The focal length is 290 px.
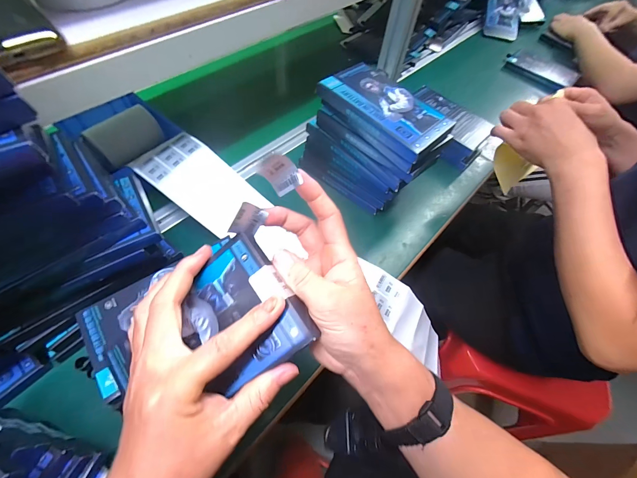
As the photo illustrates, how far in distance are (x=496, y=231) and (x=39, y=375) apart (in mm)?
847

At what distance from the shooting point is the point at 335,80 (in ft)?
1.27

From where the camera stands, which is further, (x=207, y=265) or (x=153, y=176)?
(x=153, y=176)

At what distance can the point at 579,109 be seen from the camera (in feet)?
1.53

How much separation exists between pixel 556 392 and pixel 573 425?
0.08m

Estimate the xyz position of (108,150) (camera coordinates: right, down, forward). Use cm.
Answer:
(-32.0, -13.5, 44.5)

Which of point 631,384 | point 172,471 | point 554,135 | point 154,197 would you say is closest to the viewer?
point 172,471

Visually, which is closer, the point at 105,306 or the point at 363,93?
the point at 105,306

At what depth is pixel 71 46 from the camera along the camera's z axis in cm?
26.5

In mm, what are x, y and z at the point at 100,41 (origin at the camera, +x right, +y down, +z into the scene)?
(-208, -188, 278)

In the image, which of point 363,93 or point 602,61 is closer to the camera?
point 363,93

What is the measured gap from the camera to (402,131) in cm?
35.1

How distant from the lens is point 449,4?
2.398 feet

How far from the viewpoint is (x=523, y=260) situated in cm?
52.4

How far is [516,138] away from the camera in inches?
15.41

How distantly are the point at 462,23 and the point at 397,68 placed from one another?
360 millimetres

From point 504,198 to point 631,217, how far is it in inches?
28.65

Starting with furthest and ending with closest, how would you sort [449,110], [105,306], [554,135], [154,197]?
1. [449,110]
2. [154,197]
3. [554,135]
4. [105,306]

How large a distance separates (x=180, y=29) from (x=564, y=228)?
0.49m

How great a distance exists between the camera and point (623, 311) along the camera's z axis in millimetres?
292

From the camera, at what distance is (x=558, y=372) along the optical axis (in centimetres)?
52.3

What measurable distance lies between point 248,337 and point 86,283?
222 millimetres

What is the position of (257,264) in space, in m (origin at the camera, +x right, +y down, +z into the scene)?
(-0.045, 0.019, 0.213)
